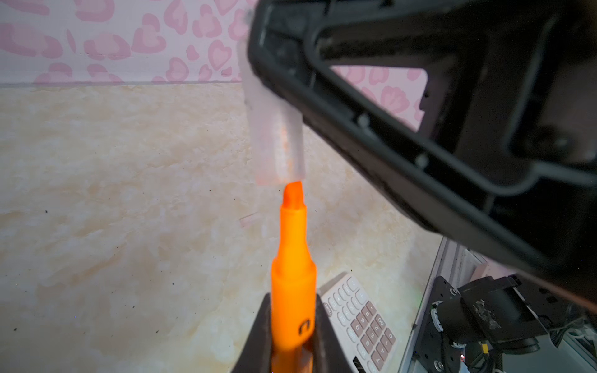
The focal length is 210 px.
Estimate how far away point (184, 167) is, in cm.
38.3
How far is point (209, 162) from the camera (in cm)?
41.3
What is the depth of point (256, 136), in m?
0.059
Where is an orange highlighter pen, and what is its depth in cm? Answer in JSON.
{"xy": [301, 323], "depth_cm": 6.7}
